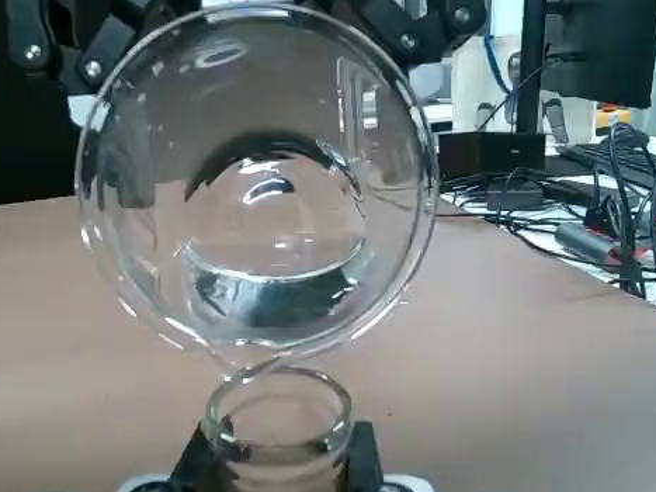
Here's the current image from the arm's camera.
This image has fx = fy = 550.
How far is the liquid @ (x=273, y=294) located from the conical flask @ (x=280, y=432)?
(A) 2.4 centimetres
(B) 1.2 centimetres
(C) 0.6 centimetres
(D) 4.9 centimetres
(D)

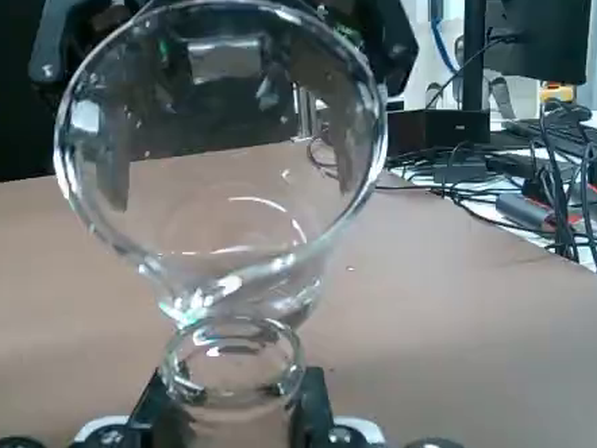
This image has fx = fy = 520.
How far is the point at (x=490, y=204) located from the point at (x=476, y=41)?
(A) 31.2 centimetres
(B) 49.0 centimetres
(B)

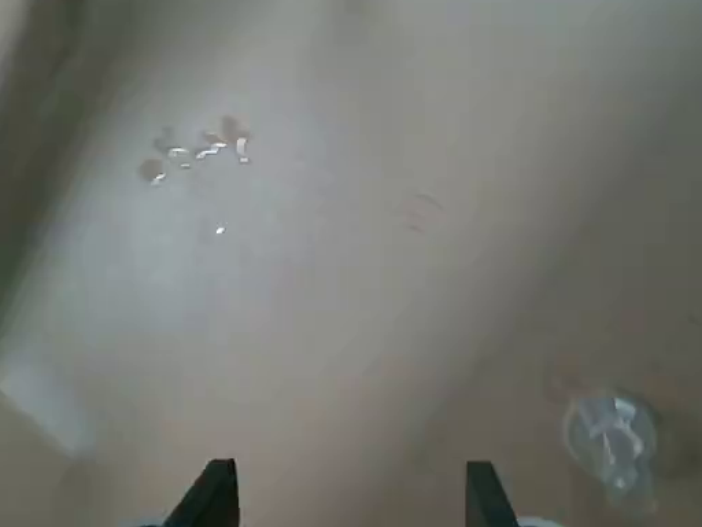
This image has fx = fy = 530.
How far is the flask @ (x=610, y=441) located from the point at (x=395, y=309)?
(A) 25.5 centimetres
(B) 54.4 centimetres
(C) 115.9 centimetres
(A)

